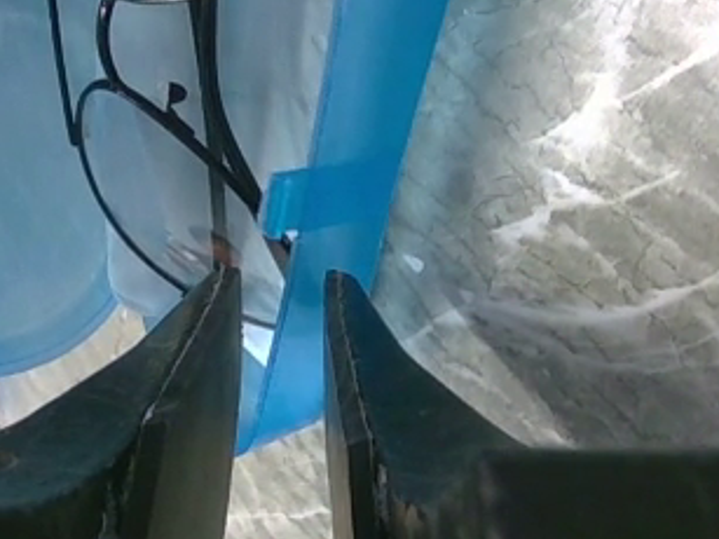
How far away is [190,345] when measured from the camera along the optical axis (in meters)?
0.112

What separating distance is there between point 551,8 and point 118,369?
0.072 meters

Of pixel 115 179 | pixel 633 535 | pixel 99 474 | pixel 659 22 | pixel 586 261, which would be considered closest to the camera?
pixel 633 535

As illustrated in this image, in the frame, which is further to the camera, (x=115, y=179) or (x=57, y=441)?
(x=115, y=179)

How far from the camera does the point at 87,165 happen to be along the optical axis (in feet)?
0.597

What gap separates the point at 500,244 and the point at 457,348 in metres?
0.024

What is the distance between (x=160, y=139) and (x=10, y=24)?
0.035 m

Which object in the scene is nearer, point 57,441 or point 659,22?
point 57,441

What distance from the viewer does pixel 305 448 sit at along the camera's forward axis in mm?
215

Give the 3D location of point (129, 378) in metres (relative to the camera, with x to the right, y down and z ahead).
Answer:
(-0.024, 0.011, 0.098)

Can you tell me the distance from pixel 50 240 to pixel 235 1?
0.217 ft

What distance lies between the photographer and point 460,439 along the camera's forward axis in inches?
3.26

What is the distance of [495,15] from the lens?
0.425 ft

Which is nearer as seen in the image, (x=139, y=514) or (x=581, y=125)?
(x=139, y=514)

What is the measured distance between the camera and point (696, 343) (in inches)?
4.74

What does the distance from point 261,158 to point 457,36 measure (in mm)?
46

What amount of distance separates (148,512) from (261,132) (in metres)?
0.091

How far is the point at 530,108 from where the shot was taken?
0.426 ft

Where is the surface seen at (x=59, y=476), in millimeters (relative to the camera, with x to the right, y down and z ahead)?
(-23, 15, 70)

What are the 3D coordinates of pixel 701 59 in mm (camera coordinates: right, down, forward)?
(40, -24, 107)

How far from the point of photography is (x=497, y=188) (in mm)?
140

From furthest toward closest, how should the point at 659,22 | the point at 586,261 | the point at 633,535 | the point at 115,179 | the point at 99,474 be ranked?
the point at 115,179 → the point at 586,261 → the point at 659,22 → the point at 99,474 → the point at 633,535

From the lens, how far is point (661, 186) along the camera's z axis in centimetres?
11.7
